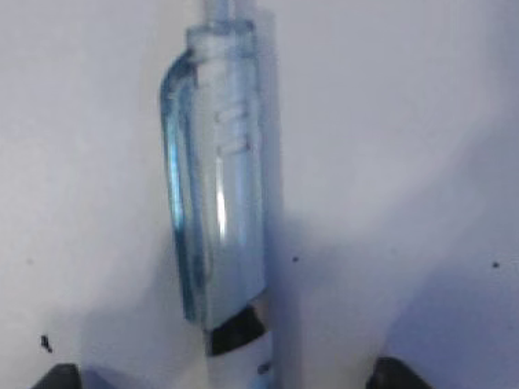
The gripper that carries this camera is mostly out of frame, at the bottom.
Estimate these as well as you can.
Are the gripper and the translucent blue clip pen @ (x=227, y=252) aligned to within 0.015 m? no
